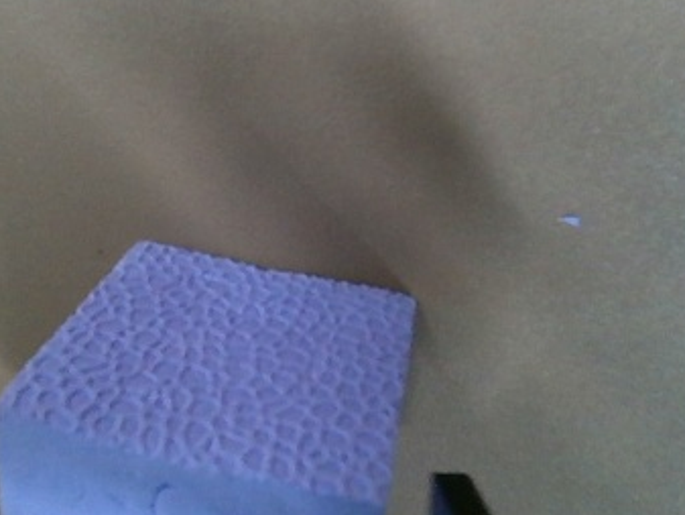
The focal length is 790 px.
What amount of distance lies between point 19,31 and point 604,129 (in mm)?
111

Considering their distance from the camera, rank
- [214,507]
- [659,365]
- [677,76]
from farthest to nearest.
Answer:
[659,365], [677,76], [214,507]

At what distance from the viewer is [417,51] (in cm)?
13.9

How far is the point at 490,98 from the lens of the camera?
14.1 centimetres

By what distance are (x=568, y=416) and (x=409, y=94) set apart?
75mm

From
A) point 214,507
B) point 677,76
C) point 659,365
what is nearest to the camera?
point 214,507

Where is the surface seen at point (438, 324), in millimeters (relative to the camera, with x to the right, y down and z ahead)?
(19, 13, 163)

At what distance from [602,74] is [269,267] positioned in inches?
2.86

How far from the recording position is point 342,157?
0.15m

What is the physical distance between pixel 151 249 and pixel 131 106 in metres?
0.03

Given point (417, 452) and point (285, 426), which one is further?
point (417, 452)

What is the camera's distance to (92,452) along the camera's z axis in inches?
4.51

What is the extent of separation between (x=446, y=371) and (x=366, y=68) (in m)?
0.07

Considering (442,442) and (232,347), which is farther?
(442,442)

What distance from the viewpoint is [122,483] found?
11.6 centimetres

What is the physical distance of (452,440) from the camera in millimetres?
175

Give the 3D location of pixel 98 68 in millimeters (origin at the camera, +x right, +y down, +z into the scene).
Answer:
(-47, -37, 148)

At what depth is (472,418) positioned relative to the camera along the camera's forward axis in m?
0.17

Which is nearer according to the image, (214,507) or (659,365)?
(214,507)

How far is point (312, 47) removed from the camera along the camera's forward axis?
0.14 m

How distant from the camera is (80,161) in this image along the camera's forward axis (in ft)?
0.52

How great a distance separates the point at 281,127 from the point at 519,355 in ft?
0.22

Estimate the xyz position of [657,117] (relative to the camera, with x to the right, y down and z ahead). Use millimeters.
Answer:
(53, -24, 138)
